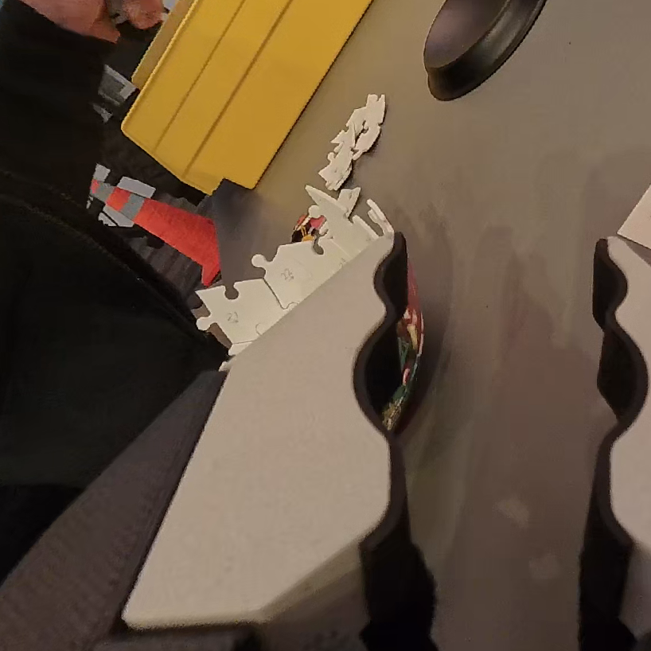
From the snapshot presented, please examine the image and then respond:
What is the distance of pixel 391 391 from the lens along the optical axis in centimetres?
11.3

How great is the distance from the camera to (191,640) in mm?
67

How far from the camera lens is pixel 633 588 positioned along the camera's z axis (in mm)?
65

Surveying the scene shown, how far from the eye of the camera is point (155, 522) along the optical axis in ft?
0.261

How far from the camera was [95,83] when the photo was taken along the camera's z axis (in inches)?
24.06

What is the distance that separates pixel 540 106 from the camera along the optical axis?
24.3 centimetres

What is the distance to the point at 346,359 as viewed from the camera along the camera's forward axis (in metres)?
0.099

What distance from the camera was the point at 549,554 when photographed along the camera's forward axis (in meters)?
0.159

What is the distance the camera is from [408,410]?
0.242 m
